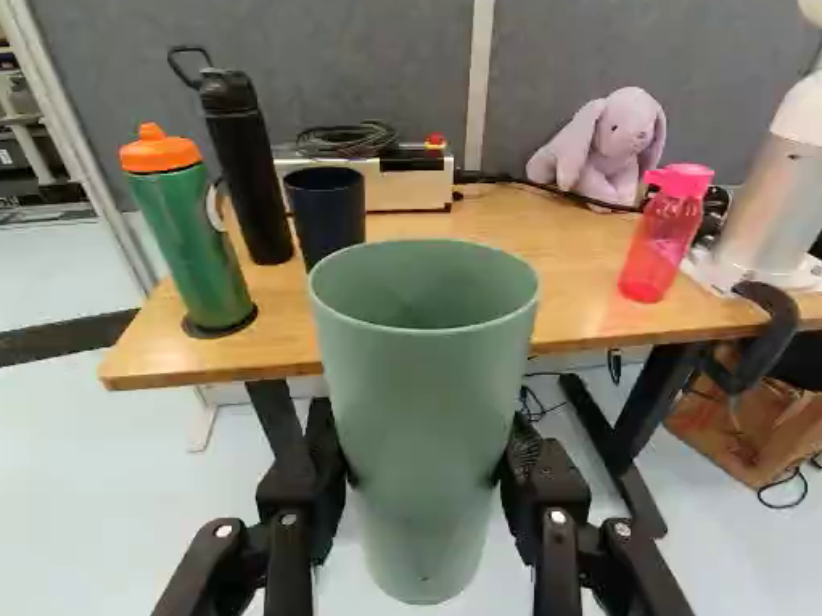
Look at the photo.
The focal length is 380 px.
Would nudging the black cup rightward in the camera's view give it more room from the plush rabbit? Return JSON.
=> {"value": "no"}
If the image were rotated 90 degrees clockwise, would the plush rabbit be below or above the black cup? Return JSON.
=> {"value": "below"}
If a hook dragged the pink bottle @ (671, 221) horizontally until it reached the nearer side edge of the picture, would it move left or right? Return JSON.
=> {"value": "right"}
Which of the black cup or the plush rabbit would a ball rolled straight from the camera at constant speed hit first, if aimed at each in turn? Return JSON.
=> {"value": "the black cup"}
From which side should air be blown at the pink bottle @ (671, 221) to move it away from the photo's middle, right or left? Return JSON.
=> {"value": "left"}
